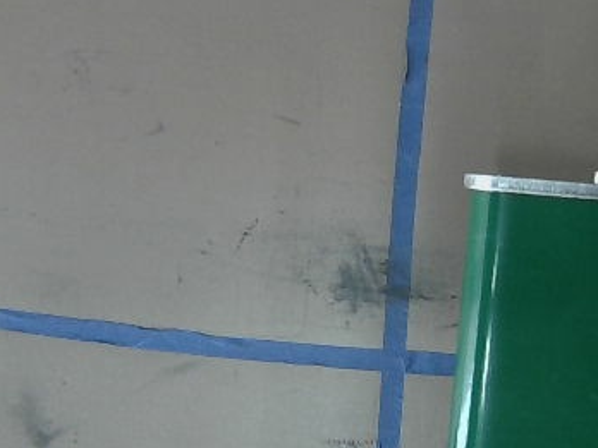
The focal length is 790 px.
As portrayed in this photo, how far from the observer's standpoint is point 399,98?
342mm

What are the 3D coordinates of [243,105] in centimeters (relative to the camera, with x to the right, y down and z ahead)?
(-2.4, -5.2, 35.8)

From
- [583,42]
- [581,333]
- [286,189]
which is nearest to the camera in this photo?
[581,333]

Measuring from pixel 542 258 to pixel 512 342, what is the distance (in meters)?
0.031

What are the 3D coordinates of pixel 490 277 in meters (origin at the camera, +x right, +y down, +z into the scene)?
(0.066, 0.018, 0.267)

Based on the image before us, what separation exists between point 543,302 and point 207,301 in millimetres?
162

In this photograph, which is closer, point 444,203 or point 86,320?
point 444,203

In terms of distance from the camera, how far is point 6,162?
38.5 cm

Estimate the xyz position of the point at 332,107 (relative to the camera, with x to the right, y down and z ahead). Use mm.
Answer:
(15, -51, 349)

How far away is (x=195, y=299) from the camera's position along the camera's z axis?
368 millimetres

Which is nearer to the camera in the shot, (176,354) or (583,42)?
(583,42)

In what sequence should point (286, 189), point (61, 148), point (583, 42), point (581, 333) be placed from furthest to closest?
point (61, 148)
point (286, 189)
point (583, 42)
point (581, 333)

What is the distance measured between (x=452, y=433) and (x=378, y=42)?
0.168 m

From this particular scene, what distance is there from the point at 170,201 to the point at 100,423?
0.361 feet

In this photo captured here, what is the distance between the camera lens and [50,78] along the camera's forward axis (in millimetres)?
377

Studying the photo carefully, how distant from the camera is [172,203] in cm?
36.8

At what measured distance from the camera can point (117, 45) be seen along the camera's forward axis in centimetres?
37.0

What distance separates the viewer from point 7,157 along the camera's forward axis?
1.261 feet

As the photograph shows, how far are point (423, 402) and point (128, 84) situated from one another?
194 millimetres

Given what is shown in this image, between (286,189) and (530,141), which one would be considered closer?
(530,141)

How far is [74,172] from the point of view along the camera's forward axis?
377 millimetres

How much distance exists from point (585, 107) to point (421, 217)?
0.083m

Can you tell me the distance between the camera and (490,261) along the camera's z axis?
0.267 meters
